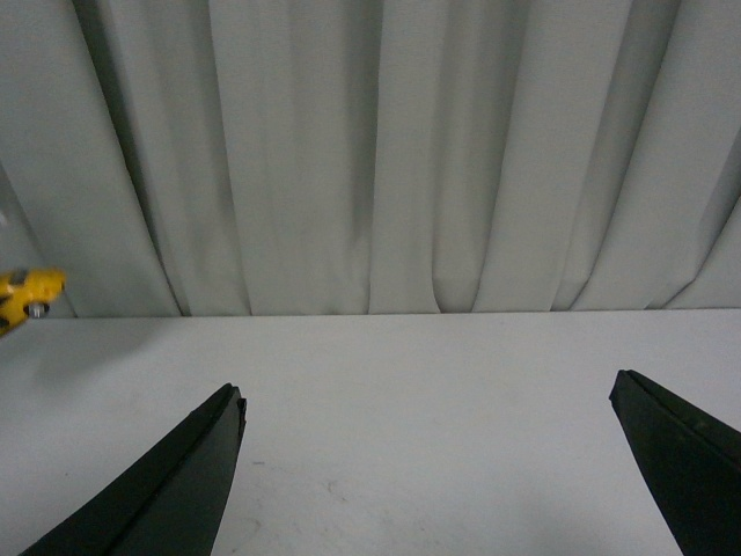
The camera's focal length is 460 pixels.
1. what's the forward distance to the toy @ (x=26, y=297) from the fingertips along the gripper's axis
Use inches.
Around 9.3 in.
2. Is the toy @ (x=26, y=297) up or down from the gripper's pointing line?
Down.
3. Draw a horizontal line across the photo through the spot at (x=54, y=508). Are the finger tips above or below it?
Above.
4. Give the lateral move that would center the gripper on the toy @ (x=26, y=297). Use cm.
Left: 28.7 cm.
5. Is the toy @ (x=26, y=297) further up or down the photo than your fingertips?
Up.
